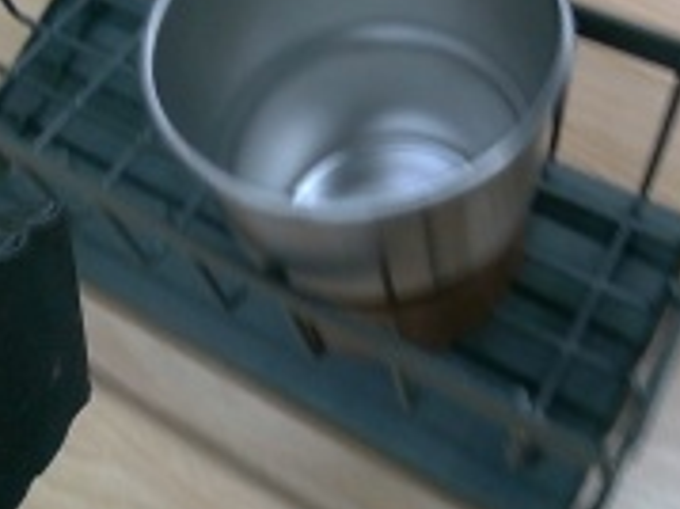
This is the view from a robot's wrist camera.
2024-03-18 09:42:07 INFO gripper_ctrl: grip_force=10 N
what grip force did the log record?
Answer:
The log recorded a grip force of 10 N.
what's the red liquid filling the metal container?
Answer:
no liquid, it looks empty
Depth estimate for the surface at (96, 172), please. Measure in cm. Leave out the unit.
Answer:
27.2
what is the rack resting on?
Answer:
a light wood-look surface
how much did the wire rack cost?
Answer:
can't tell from a photo
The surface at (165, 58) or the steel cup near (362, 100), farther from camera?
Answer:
steel cup near (362, 100)
